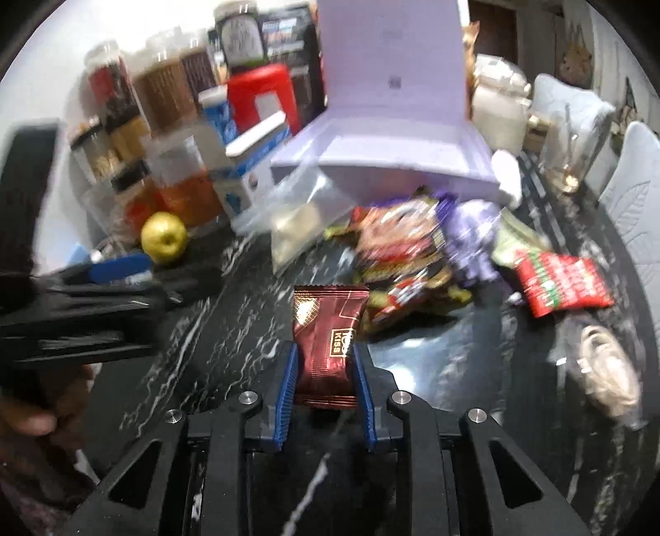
Q1. Compute the depth of pixel [456, 299] in camera coordinates.
[a] 6 in
[b] 13 in
A1. a

Q2. What is the depth value of pixel [226, 217]?
[a] 10 in
[b] 18 in
[c] 54 in
[d] 31 in
A2. a

Q3. Say which is nearer to the lens: pixel [264, 494] or pixel [167, 222].
[a] pixel [167, 222]
[b] pixel [264, 494]
A3. b

Q4. What distance separates pixel [271, 393] from the camera?
[a] 3 in
[b] 8 in
[c] 2 in
[d] 5 in
A4. a

